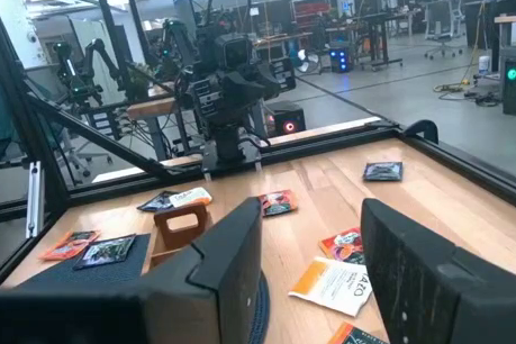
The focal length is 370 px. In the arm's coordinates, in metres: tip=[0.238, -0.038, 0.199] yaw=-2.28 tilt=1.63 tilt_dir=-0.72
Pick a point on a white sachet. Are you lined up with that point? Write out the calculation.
White sachet: at (336, 284)
Where the gripper would land if lowered straight down: below the picture
Error right in the picture ~ 0.015 m
Error up in the picture ~ 0.236 m
Picture right, in the arm's axes = (cos(yaw), sin(yaw)) = (cos(-2.28), sin(-2.28)) = (-0.651, -0.759)
Picture up, in the arm's axes = (-sin(yaw), cos(yaw)) = (0.759, -0.651)
Move = error right * picture right + error up * picture up = 0.015 * (-0.651, -0.759) + 0.236 * (0.759, -0.651) = (0.169, -0.165) m
Target = tip + move = (0.238, -0.038) + (0.169, -0.165) = (0.407, -0.203) m
Distance to move = sqrt(0.169**2 + (-0.165)**2) = 0.236 m
Lined up (within 0.02 m)? 0.236 >= 0.02, so no
